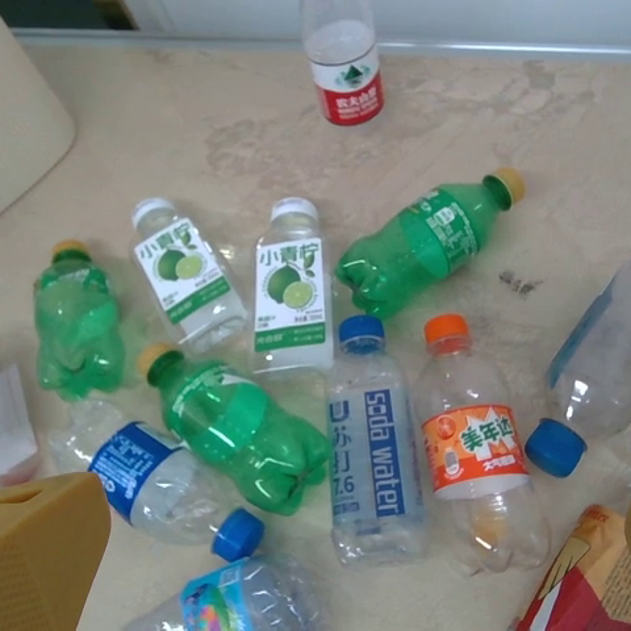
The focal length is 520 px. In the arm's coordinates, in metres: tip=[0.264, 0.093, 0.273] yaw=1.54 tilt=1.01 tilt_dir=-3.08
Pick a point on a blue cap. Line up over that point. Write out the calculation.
Blue cap: at (556, 447)
Where the gripper would land: (430, 583)
Offset right in the picture ≈ 0.080 m
Offset up in the picture ≈ 0.068 m
Picture right, in the arm's axes = (cos(yaw), sin(yaw)) = (cos(1.54), sin(1.54)) = (0.031, 1.000)
Picture up, in the arm's axes = (-sin(yaw), cos(yaw)) = (-1.000, 0.031)
Move = offset right × picture right + offset up × picture up = 0.080 × (0.031, 1.000) + 0.068 × (-1.000, 0.031) = (-0.066, 0.082) m
New position = tip + move = (0.264, 0.093) + (-0.066, 0.082) = (0.198, 0.175) m
Distance to move = √((-0.066)² + 0.082²) = 0.105 m
Lined up before the move (within 0.02 m)? 0.105 ≥ 0.02, so no
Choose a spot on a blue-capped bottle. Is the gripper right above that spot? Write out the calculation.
Blue-capped bottle: at (375, 485)
Where the gripper would land: (430, 583)
Offset right in the picture ≈ -0.025 m
Offset up in the picture ≈ 0.046 m
Picture right, in the arm's axes = (cos(yaw), sin(yaw)) = (cos(1.54), sin(1.54)) = (0.031, 1.000)
Picture up, in the arm's axes = (-sin(yaw), cos(yaw)) = (-1.000, 0.031)
Move = offset right × picture right + offset up × picture up = -0.025 × (0.031, 1.000) + 0.046 × (-1.000, 0.031) = (-0.047, -0.024) m
New position = tip + move = (0.264, 0.093) + (-0.047, -0.024) = (0.217, 0.069) m
Distance to move = √((-0.047)² + (-0.024)²) = 0.053 m
Lined up (within 0.02 m)? 0.053 ≥ 0.02, so no
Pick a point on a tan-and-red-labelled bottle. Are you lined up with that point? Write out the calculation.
Tan-and-red-labelled bottle: at (337, 26)
Where the gripper would land: (430, 583)
Offset right in the picture ≈ -0.046 m
Offset up in the picture ≈ 0.394 m
Picture right, in the arm's axes = (cos(yaw), sin(yaw)) = (cos(1.54), sin(1.54)) = (0.031, 1.000)
Picture up, in the arm's axes = (-sin(yaw), cos(yaw)) = (-1.000, 0.031)
Move = offset right × picture right + offset up × picture up = -0.046 × (0.031, 1.000) + 0.394 × (-1.000, 0.031) = (-0.395, -0.034) m
New position = tip + move = (0.264, 0.093) + (-0.395, -0.034) = (-0.131, 0.059) m
Distance to move = √((-0.395)² + (-0.034)²) = 0.396 m
Lined up (within 0.02 m)? 0.396 ≥ 0.02, so no
